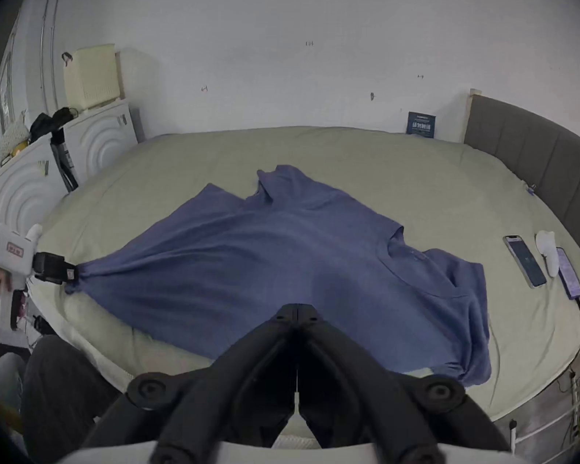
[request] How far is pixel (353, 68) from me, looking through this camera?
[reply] 81.2 centimetres
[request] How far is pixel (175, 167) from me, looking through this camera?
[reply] 63.7 centimetres
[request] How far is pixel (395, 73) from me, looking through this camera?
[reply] 77.6 centimetres
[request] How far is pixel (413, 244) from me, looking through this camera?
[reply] 32.1 centimetres
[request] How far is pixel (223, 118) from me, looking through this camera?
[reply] 110.0 centimetres
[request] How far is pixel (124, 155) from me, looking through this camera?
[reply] 90.0 centimetres
